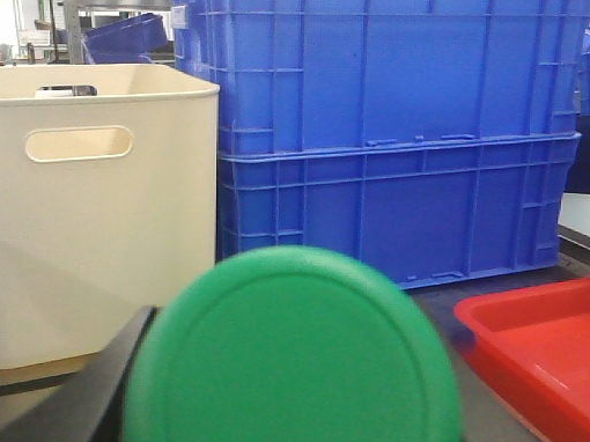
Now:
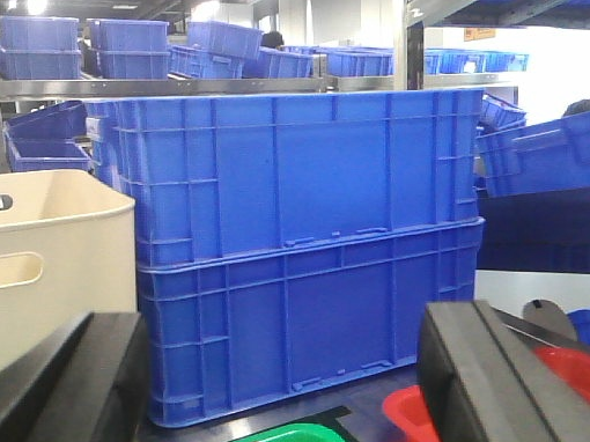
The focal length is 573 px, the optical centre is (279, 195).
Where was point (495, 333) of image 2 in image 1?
on the gripper
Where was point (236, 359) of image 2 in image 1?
hidden
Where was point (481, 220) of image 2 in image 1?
[578, 135]
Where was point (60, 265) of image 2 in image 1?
[148, 142]
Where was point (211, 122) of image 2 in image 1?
[300, 6]
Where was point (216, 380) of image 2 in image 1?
hidden
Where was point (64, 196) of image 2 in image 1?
[148, 84]
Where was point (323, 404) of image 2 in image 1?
hidden
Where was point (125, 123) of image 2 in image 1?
[213, 5]
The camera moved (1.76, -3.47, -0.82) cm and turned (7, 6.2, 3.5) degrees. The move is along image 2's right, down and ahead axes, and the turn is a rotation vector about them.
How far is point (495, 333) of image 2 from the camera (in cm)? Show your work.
Same point in image 1: it moves with the camera, so can't triangulate
Depth ≈ 10.0 cm
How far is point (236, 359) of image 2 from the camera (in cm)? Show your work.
Same point in image 1: hidden, so can't triangulate
Depth ≈ 58.0 cm
